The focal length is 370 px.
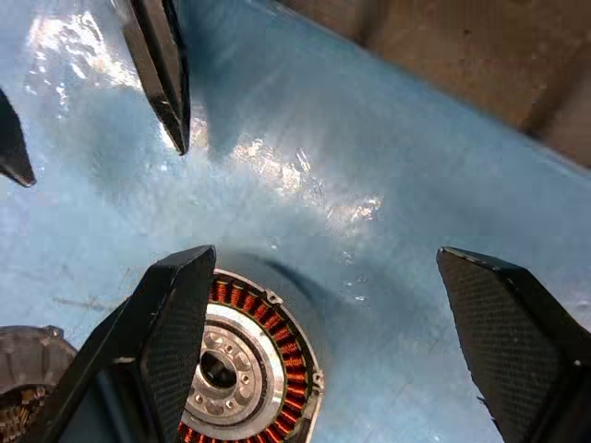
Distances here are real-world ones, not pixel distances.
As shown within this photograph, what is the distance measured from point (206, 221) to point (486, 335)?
125mm

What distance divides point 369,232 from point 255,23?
0.099 meters

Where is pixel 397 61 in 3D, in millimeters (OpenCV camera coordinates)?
(39, -64, 141)

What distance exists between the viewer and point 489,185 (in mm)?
134

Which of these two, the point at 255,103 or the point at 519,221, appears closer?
the point at 519,221

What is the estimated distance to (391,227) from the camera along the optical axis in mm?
146

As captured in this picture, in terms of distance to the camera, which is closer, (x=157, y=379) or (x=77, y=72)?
(x=157, y=379)

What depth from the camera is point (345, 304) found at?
0.156m

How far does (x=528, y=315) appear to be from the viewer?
2.65 inches

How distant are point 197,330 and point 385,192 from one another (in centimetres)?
9.1

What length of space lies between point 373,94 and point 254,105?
0.050 metres

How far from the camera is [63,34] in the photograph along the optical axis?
177mm

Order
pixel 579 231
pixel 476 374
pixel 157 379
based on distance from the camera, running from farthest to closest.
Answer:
pixel 579 231 → pixel 476 374 → pixel 157 379

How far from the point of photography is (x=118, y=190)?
0.179 m

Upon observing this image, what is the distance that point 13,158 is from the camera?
155 millimetres

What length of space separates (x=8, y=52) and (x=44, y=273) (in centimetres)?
11.9

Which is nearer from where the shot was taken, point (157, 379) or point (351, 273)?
point (157, 379)

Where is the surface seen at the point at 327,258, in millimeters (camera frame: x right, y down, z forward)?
(13, 15, 156)

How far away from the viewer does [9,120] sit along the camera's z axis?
6.04 inches

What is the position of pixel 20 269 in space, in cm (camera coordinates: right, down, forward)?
(-15.8, 2.6, 20.5)

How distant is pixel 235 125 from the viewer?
0.158m

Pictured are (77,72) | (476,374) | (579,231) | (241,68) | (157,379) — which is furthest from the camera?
(77,72)

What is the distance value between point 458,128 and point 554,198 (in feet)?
0.139
